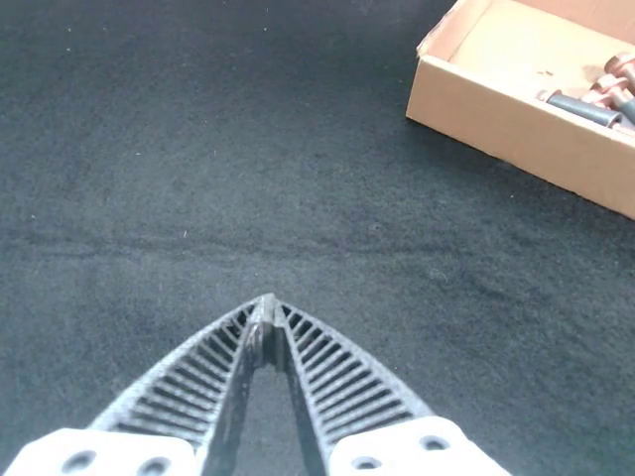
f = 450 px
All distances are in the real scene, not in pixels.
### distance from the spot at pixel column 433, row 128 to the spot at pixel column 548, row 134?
Roughly 59 millimeters.

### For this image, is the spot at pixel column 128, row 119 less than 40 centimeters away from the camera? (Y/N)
Y.

